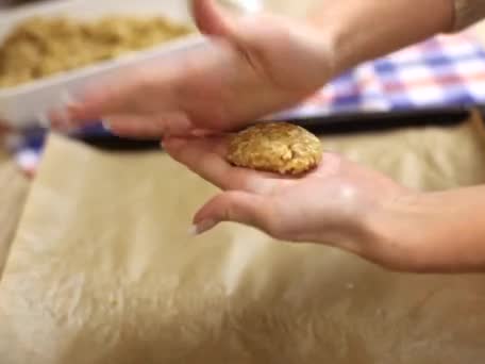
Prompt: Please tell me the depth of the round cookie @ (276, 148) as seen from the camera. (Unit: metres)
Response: 0.817 m

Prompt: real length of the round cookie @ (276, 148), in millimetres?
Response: 63 mm

